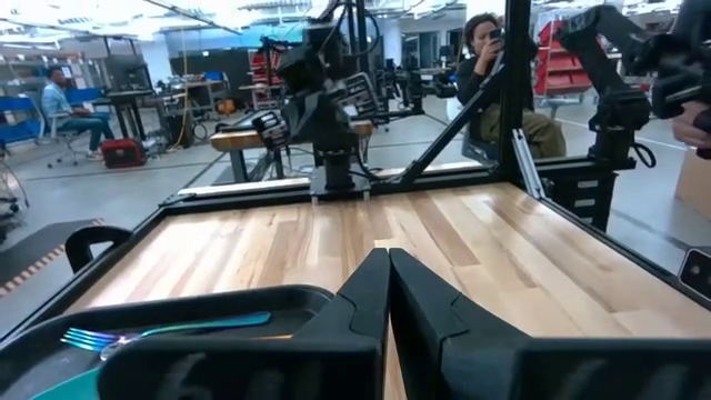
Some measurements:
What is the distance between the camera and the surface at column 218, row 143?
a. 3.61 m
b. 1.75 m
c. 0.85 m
b
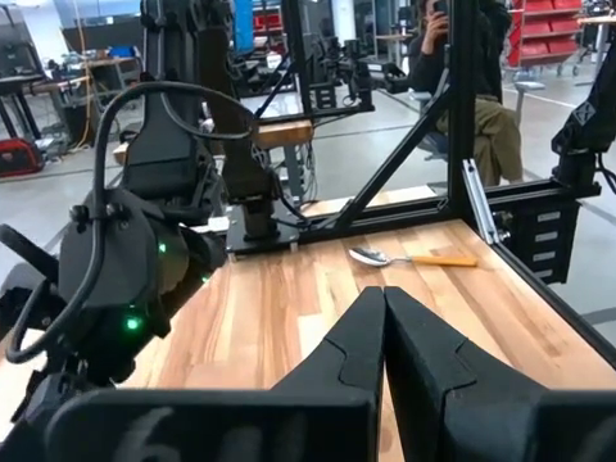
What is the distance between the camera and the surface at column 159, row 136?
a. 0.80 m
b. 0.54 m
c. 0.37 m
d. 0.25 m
c
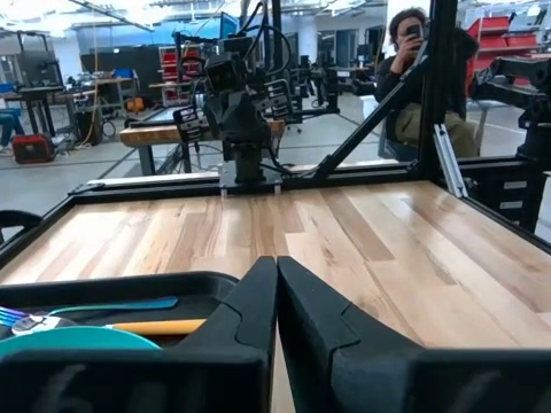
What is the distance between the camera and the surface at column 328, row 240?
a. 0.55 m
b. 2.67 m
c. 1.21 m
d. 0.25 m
a
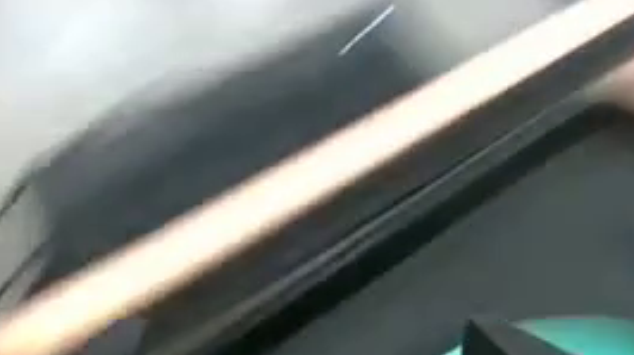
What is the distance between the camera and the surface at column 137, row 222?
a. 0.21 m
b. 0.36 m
b
